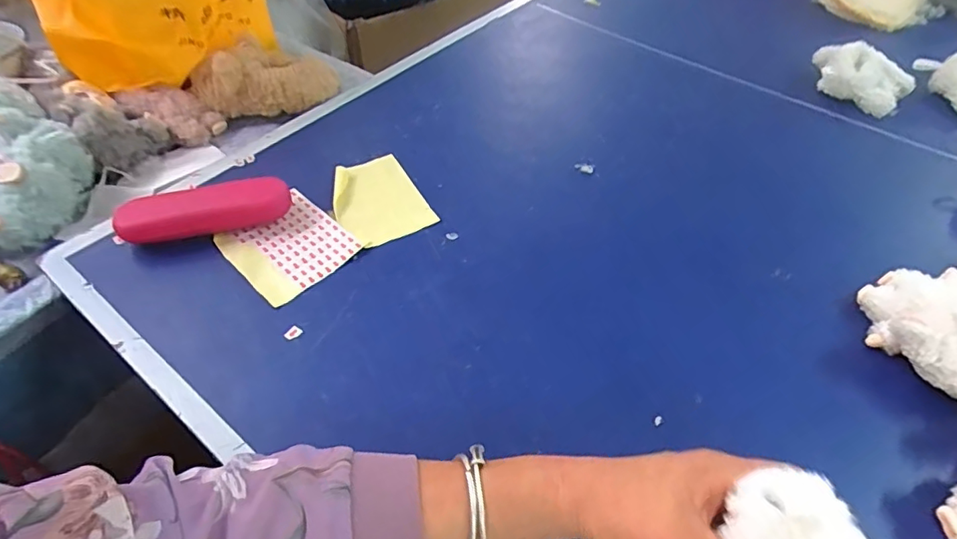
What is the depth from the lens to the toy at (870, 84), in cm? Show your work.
Edge pixels: (814, 52), (906, 95)
Physical size parallel to the image plane ≈ 13.6 cm
Size in pixels = sqrt((906 - 814)^2 + (95 - 52)^2) = 102 px
Focal length ≈ 520 px
Distance from the camera = focal length * physical size / size in pixels = 520 * 13.6 / 102 = 69.3 cm
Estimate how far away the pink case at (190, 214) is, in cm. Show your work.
Edge pixels: (112, 226), (290, 196)
Physical size parallel to the image plane ≈ 17.4 cm
Size in pixels = sqrt((290 - 112)^2 + (226 - 196)^2) = 181 px
Distance from the camera = focal length * physical size / size in pixels = 520 * 17.4 / 181 = 50.0 cm
